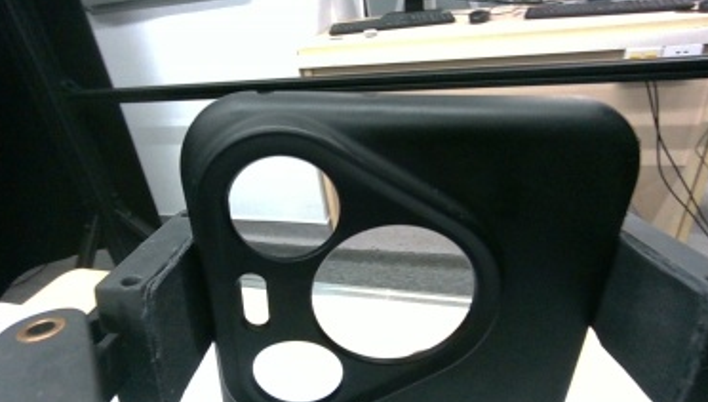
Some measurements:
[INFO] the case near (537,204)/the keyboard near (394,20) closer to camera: case
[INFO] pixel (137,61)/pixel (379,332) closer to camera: pixel (379,332)
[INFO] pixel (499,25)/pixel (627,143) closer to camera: pixel (627,143)
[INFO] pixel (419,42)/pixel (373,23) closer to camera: pixel (419,42)
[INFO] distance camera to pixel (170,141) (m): 1.6
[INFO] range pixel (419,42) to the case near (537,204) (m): 1.2
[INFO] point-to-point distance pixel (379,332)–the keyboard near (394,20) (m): 1.3
